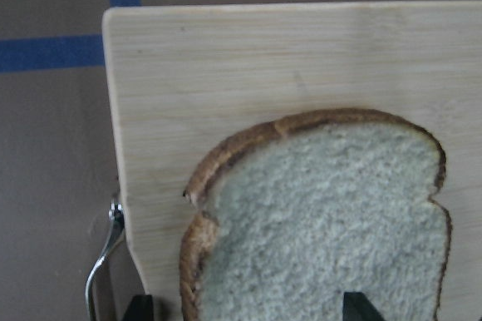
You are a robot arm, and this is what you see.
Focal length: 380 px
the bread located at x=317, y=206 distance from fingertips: 57 mm
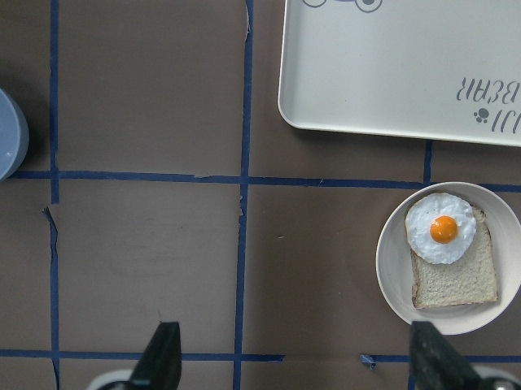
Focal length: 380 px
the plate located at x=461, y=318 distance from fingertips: 436 mm
